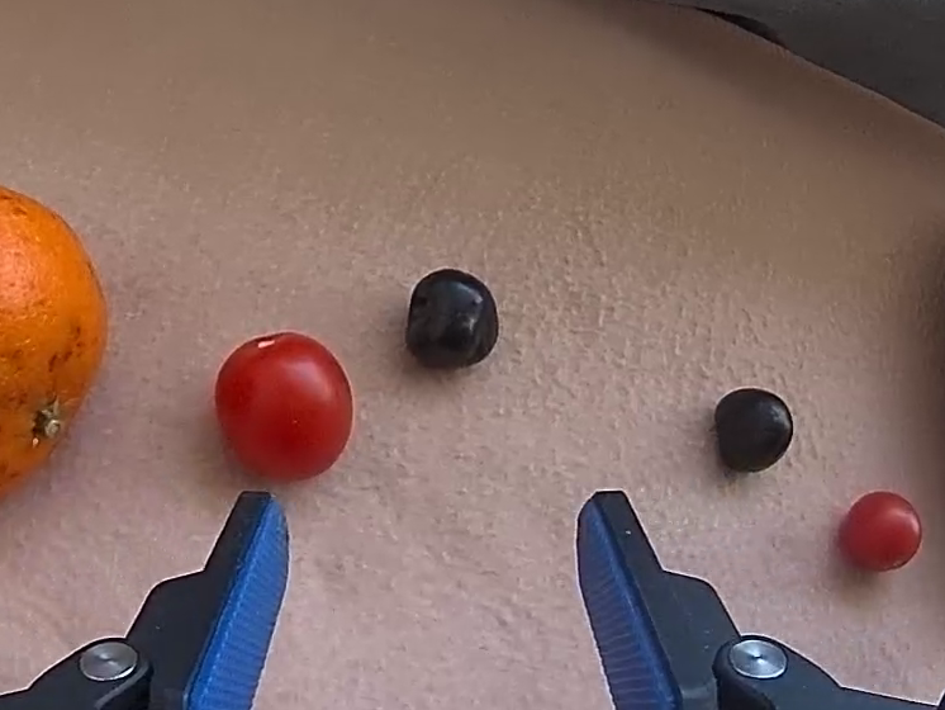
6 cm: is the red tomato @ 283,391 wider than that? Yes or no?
no
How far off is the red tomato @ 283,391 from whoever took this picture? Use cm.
16.5
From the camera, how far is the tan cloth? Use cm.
22.5
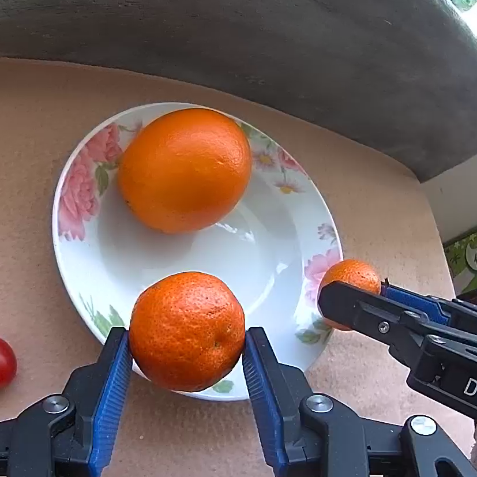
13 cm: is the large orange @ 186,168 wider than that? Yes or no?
no
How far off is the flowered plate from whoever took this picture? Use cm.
23.1
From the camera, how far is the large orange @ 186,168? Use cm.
16.3
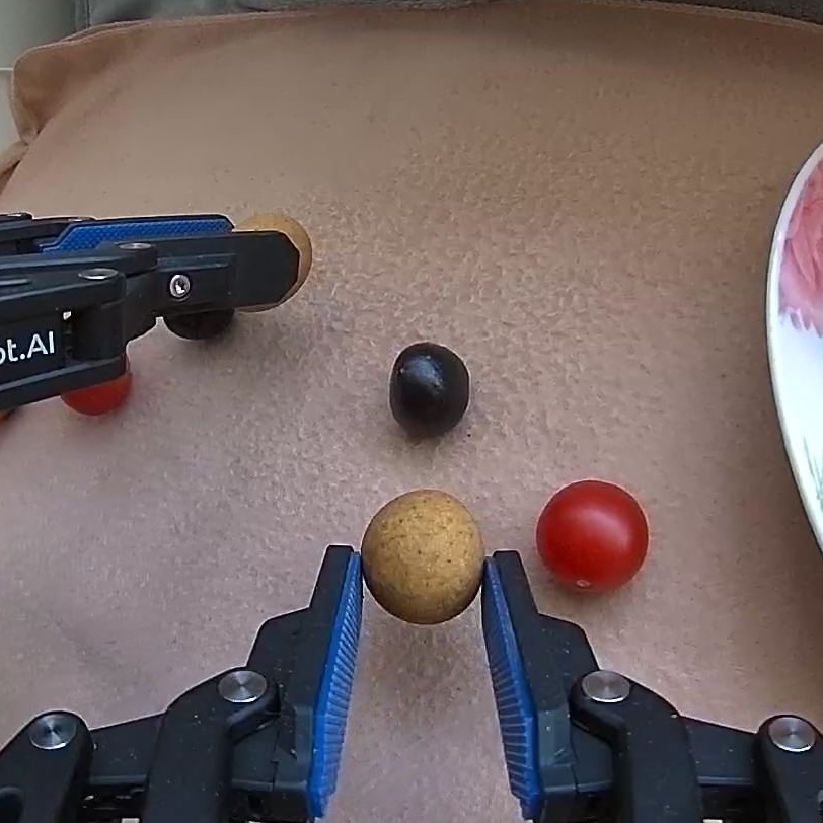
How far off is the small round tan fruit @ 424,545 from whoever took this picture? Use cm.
11.5
